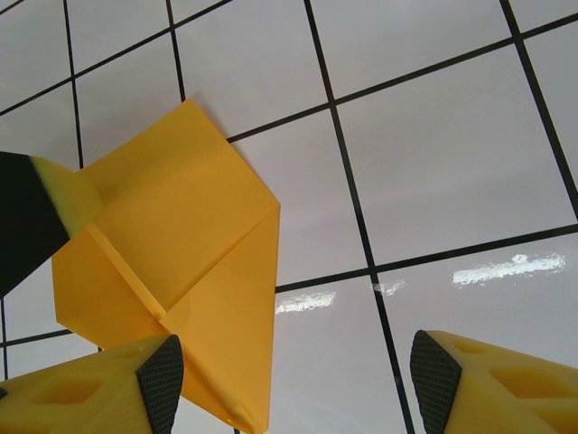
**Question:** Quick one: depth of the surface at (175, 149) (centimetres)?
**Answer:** Around 23.1 centimetres.

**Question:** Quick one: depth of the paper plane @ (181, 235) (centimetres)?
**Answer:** Around 21.6 centimetres.

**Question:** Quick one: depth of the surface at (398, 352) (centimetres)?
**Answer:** Around 18.6 centimetres.

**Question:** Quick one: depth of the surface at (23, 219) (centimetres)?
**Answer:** Around 13.0 centimetres.

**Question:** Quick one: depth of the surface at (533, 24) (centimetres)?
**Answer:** Around 18.1 centimetres.

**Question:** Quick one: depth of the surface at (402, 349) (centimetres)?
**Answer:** Around 18.6 centimetres.

